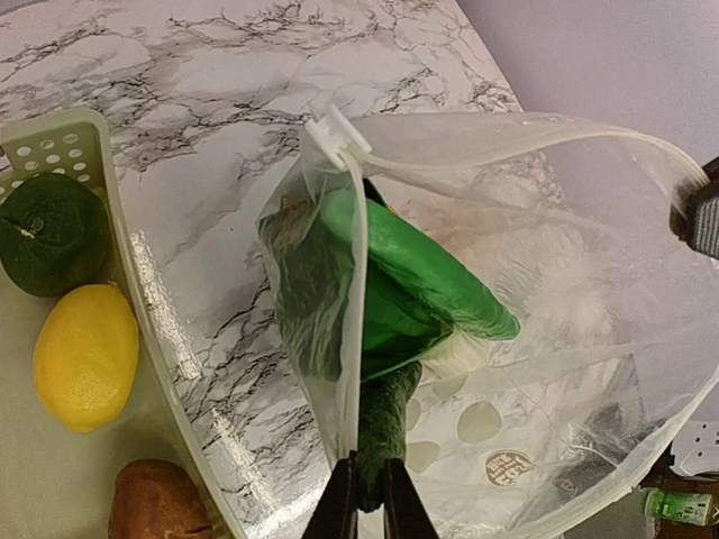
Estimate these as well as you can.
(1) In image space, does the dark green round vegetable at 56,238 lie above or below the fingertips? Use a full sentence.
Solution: In the photo, the dark green round vegetable at 56,238 is above the fingertips.
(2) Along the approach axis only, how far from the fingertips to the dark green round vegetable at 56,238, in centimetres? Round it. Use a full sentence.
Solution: In the pointing direction, the distance still to close between the jaws and the dark green round vegetable at 56,238 is 9 centimetres.
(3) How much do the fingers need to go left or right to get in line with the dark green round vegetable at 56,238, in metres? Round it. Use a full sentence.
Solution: Centering the tool tip on the dark green round vegetable at 56,238 calls for a sideways translation of 0.17 metres left.
